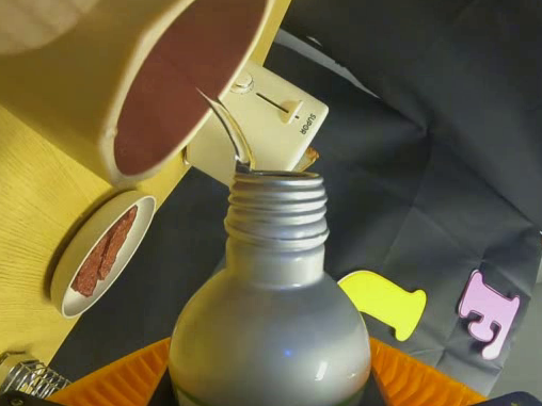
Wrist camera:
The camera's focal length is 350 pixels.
- If I'm looking through this camera, how far away is point (303,48)? Give it in inches. No need to be exact.
= 35
- So how far away from us is point (129,227) in this picture? Give it in inches. No need to be exact.
= 16
- Identify whichever of point (348,205) and point (517,192) lies farther from the camera.
= point (517,192)
